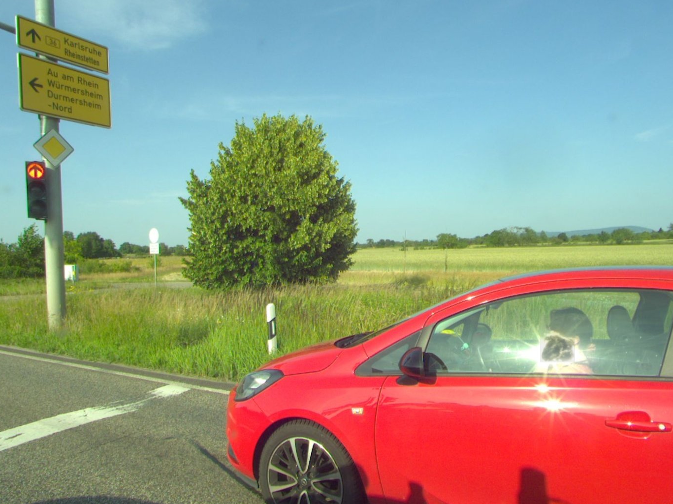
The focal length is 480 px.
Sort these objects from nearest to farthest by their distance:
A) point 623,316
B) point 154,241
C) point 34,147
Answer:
point 623,316, point 34,147, point 154,241

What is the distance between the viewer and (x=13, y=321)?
32.6ft

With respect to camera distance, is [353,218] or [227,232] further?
[353,218]

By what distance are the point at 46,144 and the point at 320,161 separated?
1042cm

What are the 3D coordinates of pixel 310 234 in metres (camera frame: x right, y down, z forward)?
(-0.95, -0.61, 17.38)

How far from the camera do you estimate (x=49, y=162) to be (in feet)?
31.5

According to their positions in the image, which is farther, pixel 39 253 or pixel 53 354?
pixel 39 253

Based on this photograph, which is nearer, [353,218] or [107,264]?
[353,218]

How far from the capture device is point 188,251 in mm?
18152

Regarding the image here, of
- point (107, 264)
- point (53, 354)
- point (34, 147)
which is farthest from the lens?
point (107, 264)

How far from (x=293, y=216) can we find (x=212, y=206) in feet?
9.78

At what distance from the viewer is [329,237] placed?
17.6 m

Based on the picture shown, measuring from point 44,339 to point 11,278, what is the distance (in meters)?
22.2

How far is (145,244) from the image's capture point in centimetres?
2024

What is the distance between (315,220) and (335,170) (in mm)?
2013

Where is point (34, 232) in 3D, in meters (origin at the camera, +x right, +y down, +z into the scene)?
(-18.93, -1.17, 29.13)

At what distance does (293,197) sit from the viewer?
56.6 feet

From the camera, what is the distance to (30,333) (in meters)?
9.12

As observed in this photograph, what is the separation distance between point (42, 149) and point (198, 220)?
9.07 metres

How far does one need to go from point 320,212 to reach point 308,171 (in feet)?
5.09

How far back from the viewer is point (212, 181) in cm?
1717

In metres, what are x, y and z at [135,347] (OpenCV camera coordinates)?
(-3.33, 1.53, 7.77)

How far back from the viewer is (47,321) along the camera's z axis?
397 inches
